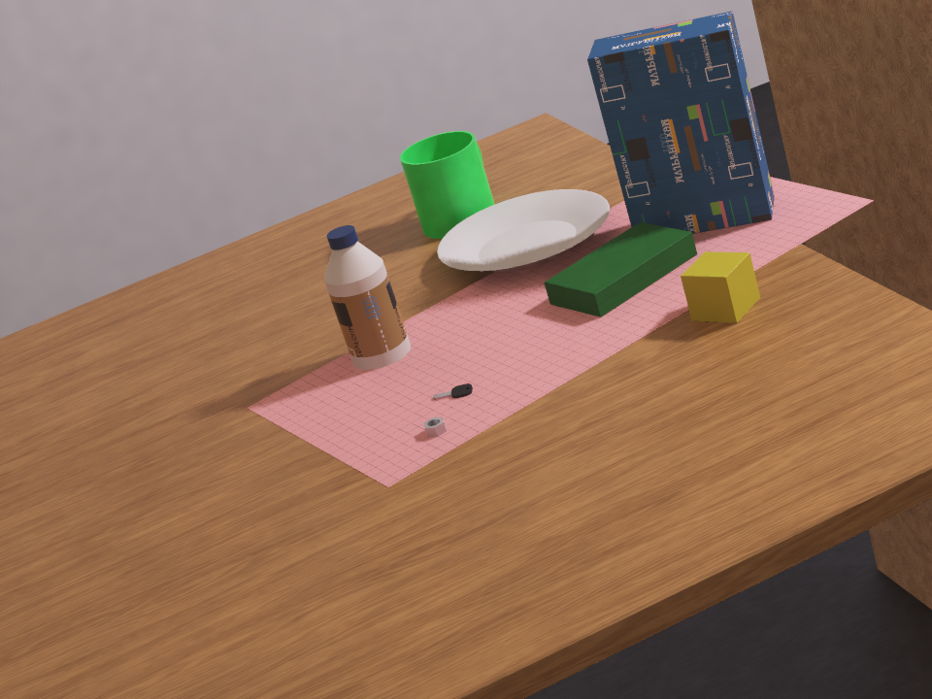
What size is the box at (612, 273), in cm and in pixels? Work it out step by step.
Real size ≈ 15.5 cm
Edge pixels: (561, 306), (682, 230)
Apparent size = sqrt((682 - 561)^2 + (306 - 230)^2) = 143 px
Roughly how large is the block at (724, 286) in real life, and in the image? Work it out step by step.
Real size ≈ 7.1 cm
Edge pixels: (686, 295), (756, 279)
Apparent size = sqrt((756 - 686)^2 + (295 - 279)^2) = 72 px
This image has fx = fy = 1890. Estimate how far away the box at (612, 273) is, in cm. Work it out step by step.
Distance from the camera = focal length * real size / apparent size = 1890 * 15.5 / 143 = 204.9 cm
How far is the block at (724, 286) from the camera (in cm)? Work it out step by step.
Distance from the camera = focal length * real size / apparent size = 1890 * 7.1 / 72 = 186.4 cm
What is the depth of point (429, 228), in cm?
224.2
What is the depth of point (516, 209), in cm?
221.2
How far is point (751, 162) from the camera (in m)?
1.996
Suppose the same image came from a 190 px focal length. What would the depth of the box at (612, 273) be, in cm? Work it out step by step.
Distance from the camera = focal length * real size / apparent size = 190 * 15.5 / 143 = 20.6 cm
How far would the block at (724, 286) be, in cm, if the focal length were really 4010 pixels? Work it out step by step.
Distance from the camera = focal length * real size / apparent size = 4010 * 7.1 / 72 = 395.4 cm
